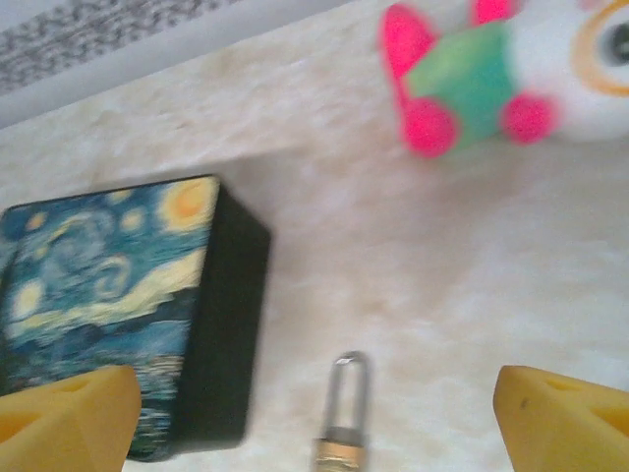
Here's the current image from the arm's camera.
**Find the distance between the padlock at (343, 433) and the camera.**
It's roughly 251 mm from the lens.

**Tell me which of the spot at pixel (78, 81) and the spot at pixel (179, 190) is more distant from the lens.**
The spot at pixel (78, 81), by depth.

**Give the 3D distance separating the spot at pixel (165, 332) and the padlock at (343, 433).**
Roughly 131 mm.

